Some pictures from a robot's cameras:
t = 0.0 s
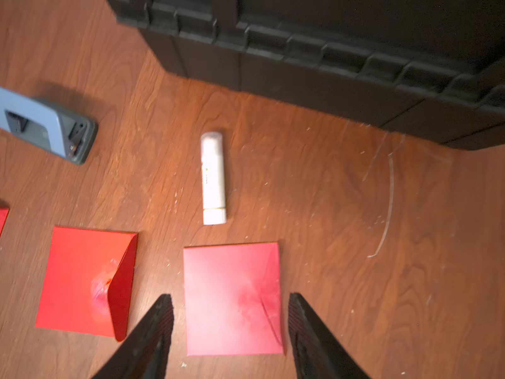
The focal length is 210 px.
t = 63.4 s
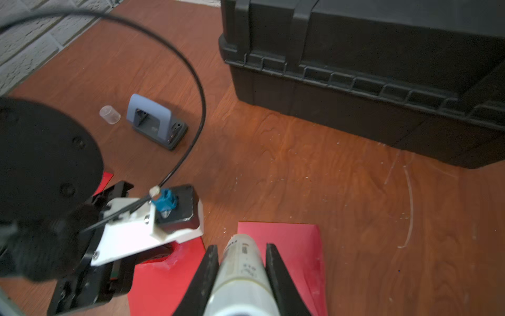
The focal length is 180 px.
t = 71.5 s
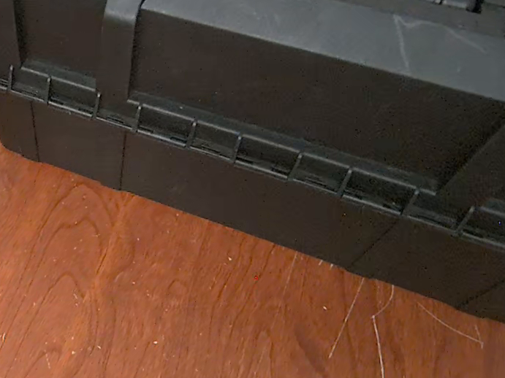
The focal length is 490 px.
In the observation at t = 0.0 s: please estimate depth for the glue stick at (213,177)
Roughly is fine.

241 mm

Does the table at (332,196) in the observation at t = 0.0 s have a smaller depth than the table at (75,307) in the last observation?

Yes

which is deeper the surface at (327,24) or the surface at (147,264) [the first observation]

The surface at (147,264)

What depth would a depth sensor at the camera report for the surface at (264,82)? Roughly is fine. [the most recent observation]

265 mm

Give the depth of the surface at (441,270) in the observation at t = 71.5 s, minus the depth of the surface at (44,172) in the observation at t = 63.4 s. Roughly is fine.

270 mm

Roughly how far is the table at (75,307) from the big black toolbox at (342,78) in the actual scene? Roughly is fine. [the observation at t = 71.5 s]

207 mm

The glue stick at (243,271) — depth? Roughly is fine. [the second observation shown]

64 mm

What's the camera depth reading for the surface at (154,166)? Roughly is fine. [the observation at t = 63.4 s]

306 mm

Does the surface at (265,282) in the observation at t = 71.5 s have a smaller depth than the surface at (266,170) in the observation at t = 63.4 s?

No

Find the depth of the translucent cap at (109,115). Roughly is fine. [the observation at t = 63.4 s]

347 mm

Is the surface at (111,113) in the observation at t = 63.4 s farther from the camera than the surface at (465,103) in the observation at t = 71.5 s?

Yes

